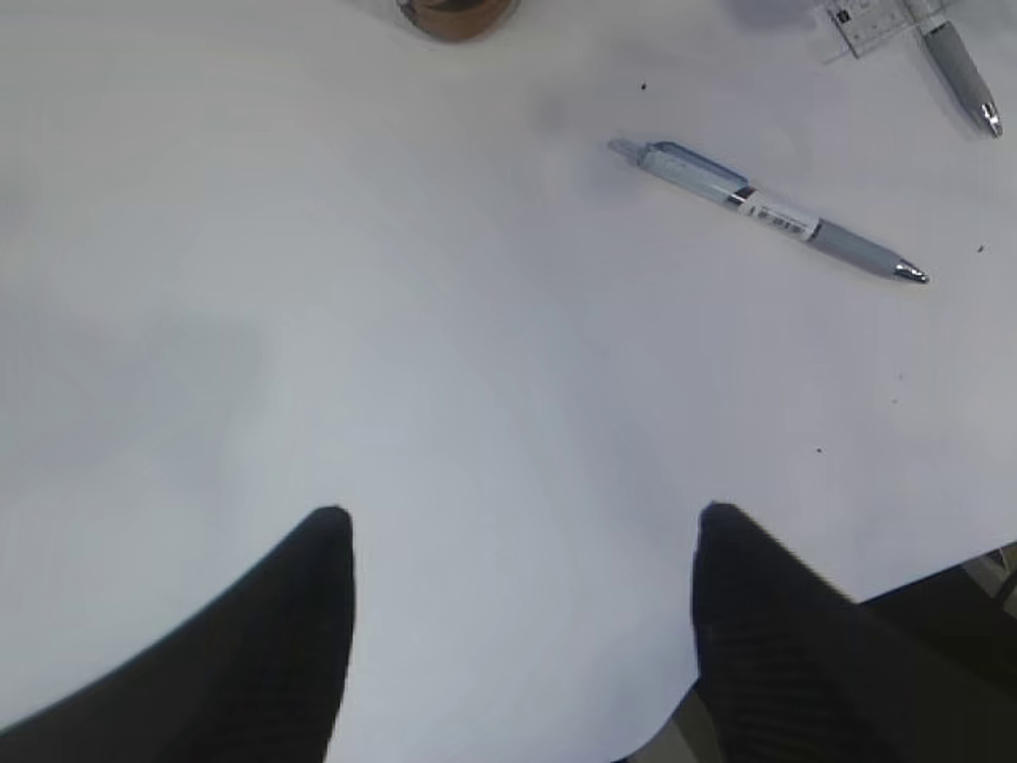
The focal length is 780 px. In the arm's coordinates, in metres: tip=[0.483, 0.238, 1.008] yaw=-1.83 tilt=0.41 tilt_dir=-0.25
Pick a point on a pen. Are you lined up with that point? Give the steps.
Pen: pixel (672, 162)
Spot straight below the gripper: (517, 447)
Gap right in the picture ≈ 0.068 m
Gap up in the picture ≈ 0.127 m
Picture right, in the arm's axes = (cos(yaw), sin(yaw)) = (cos(-1.83), sin(-1.83)) = (-0.256, -0.967)
Picture up, in the arm's axes = (-sin(yaw), cos(yaw)) = (0.967, -0.256)
Move = gap right × picture right + gap up × picture up = 0.068 × (-0.256, -0.967) + 0.127 × (0.967, -0.256) = (0.105, -0.098) m
New position = tip + move = (0.483, 0.238) + (0.105, -0.098) = (0.588, 0.140) m
Length of the move = √(0.105² + (-0.098)²) = 0.144 m
Lined up (within 0.02 m)? 0.144 ≥ 0.02, so no
